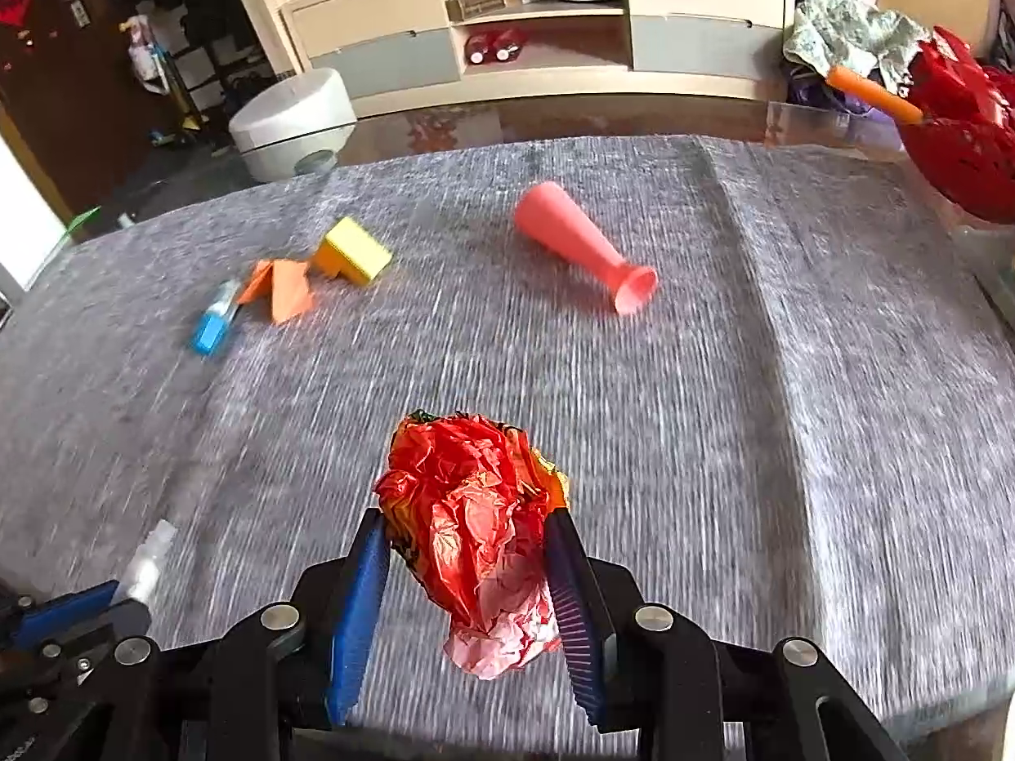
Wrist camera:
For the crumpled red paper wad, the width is 4.1 cm.
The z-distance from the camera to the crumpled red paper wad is 10.6 cm.
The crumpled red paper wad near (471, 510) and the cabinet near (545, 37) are 175.9 cm apart.
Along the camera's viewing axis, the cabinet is 133.1 cm out.
